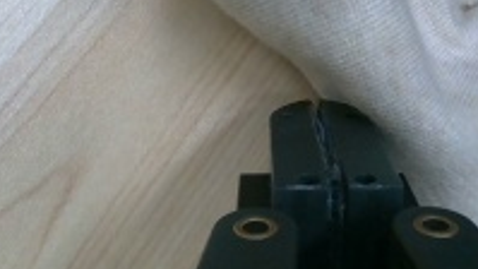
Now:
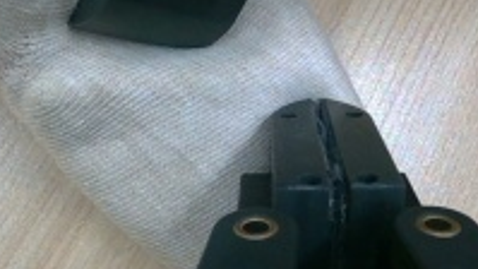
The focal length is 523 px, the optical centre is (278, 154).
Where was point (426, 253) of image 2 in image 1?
on the gripper
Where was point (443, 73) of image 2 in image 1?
out of view
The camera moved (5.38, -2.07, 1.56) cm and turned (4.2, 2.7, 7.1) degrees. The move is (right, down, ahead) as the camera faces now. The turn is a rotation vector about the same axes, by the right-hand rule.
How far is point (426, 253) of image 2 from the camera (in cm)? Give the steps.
In image 1: it moves with the camera, so can't triangulate
Depth by eye: about 5.9 cm
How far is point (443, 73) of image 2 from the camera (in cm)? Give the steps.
In image 1: out of view, so can't triangulate
Depth by eye: about 13.1 cm
